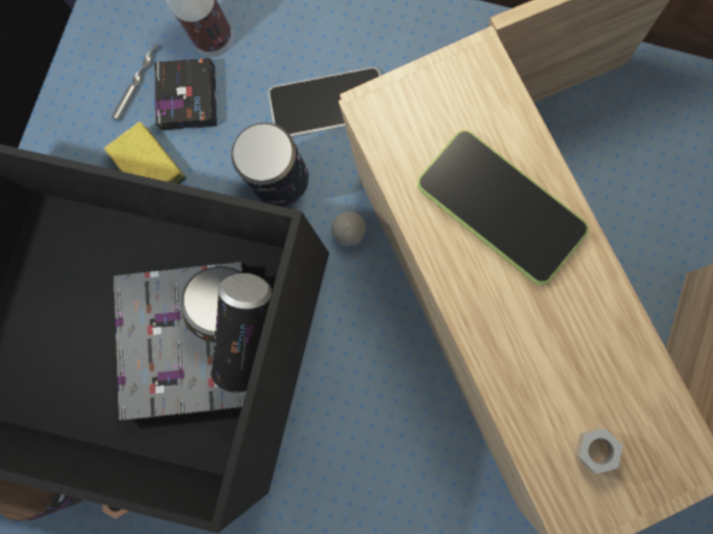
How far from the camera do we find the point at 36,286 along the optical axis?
2.968 ft

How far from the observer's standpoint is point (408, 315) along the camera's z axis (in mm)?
863

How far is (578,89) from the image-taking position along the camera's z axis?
89.2cm

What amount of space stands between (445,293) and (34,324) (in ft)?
1.846

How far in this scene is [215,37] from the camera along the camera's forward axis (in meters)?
0.896

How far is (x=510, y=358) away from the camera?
59.2 centimetres

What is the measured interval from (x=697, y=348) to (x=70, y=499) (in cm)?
71.4

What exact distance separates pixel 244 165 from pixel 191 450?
34.9cm

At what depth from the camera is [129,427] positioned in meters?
0.867

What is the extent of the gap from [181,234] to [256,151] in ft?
0.573

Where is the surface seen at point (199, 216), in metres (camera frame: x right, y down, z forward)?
(-0.176, -0.057, 0.796)

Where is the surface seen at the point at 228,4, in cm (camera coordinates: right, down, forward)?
(-17.2, -35.6, 95.0)

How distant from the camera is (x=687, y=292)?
2.679 ft

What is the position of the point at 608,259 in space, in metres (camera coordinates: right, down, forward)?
(0.222, -0.006, 0.599)

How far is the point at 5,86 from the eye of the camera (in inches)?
52.05

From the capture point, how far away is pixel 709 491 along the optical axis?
0.561 m
